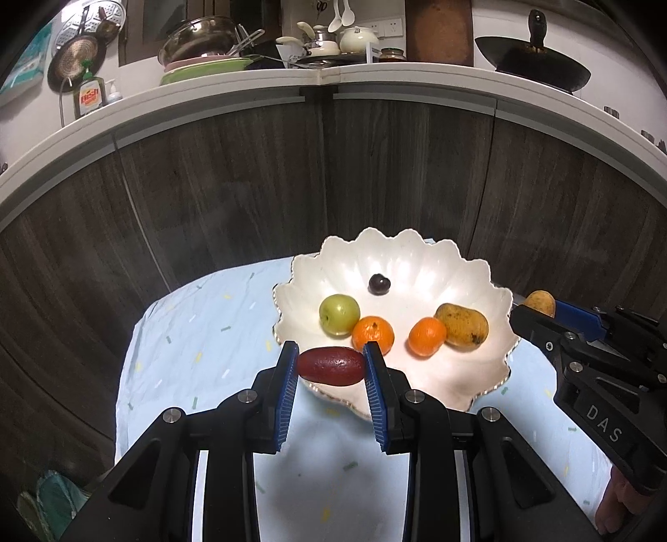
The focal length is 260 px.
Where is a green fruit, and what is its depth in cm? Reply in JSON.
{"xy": [339, 314], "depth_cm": 28.5}
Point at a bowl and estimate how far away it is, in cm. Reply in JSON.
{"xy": [496, 300], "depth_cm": 27.5}
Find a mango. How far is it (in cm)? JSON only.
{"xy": [462, 325], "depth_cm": 26.3}
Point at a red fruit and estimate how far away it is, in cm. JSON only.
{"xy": [332, 366], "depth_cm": 10.8}
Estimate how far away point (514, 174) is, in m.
0.31
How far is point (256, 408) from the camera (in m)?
0.07
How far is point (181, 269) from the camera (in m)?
0.43
